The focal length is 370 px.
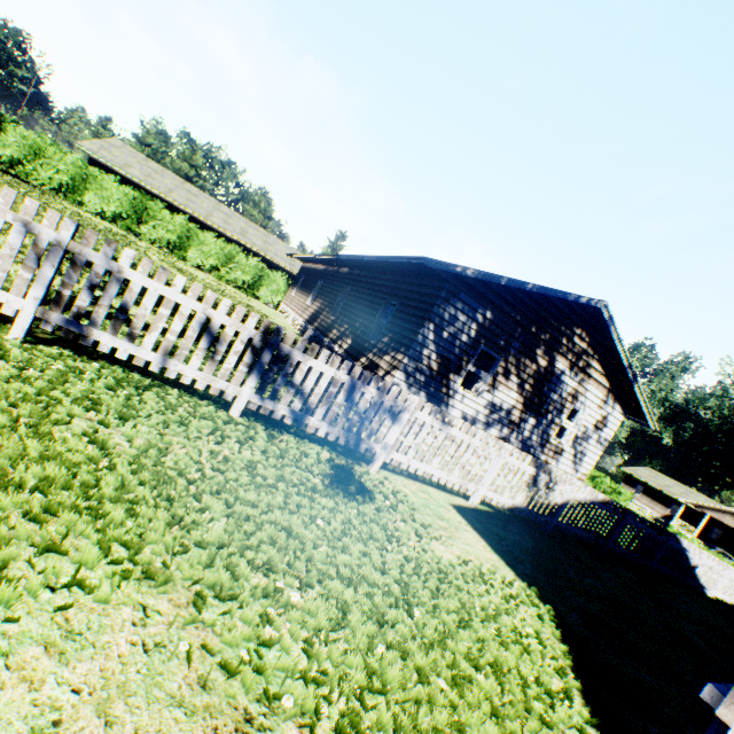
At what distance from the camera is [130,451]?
3.16 m

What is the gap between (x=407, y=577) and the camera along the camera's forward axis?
12.1 feet

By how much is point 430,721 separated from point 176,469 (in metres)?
2.63

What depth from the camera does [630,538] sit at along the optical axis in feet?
32.0

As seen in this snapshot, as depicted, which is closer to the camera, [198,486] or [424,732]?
[424,732]

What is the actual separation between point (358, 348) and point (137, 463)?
1040 cm

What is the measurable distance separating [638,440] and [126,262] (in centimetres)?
8970

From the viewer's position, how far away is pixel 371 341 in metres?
12.6

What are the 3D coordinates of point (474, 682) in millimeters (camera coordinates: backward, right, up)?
(-2725, 796, -2346)

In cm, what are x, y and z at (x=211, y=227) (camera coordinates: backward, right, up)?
(-2953, -1250, 1121)

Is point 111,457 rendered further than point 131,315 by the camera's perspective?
No

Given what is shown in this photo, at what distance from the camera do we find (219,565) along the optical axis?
253 centimetres

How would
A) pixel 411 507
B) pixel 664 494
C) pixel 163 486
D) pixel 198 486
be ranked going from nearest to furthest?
pixel 163 486 < pixel 198 486 < pixel 411 507 < pixel 664 494

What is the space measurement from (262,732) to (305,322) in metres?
18.9

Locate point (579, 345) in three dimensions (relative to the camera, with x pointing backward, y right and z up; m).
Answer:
(-12.68, 7.35, 0.73)

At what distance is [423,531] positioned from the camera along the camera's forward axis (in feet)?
16.3

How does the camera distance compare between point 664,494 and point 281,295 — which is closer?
point 281,295

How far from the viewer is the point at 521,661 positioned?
11.1 feet

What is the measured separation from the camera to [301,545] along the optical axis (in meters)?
3.20

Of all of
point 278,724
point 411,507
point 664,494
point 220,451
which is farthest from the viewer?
point 664,494

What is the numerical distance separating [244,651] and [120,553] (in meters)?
0.96

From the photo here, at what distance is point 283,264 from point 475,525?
28878 millimetres

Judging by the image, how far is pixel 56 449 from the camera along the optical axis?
8.73 feet
